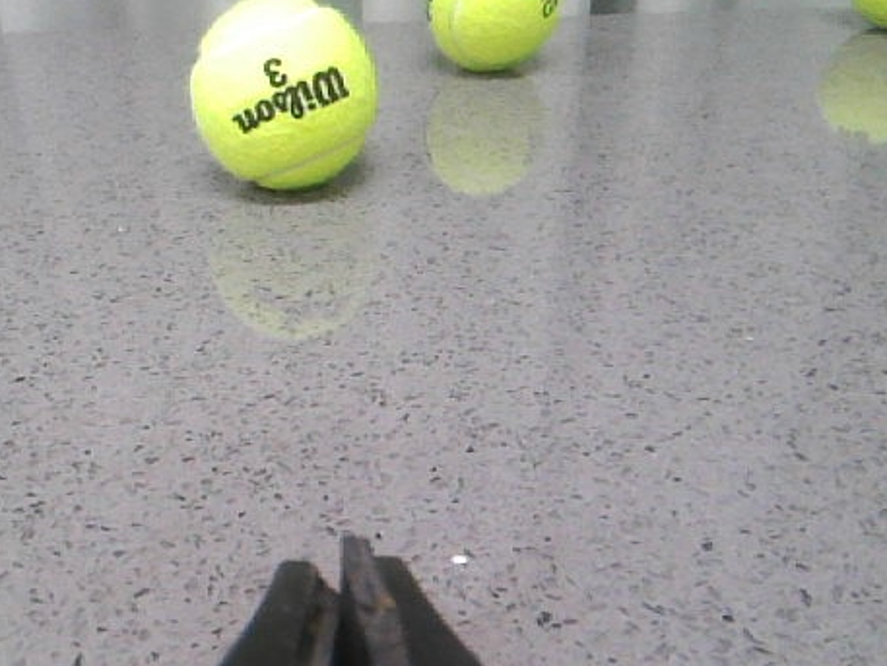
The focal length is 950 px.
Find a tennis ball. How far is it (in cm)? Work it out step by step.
Pixel: (284, 78)
Endpoints: (191, 91), (375, 91)
Apparent span = 375 - 191 = 184 px
Actual span ≈ 6.6 cm
Distance = focal length × actual span / apparent span = 950 × 6.6 / 184 = 34.1 cm
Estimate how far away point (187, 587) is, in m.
0.190
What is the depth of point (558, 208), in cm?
34.5
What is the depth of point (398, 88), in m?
0.480
